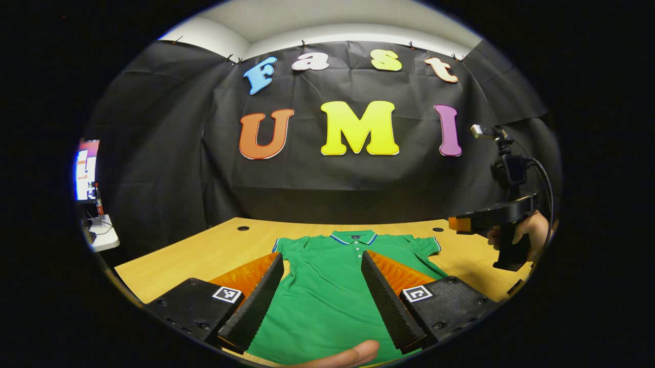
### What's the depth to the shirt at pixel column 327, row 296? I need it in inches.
The range from the camera to the shirt at pixel column 327, row 296 is 9.6 inches.

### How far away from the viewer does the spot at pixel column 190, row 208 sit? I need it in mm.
Looking through the camera, the spot at pixel column 190, row 208 is about 633 millimetres away.

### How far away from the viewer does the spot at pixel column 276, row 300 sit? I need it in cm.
The spot at pixel column 276, row 300 has a depth from the camera of 22.3 centimetres.

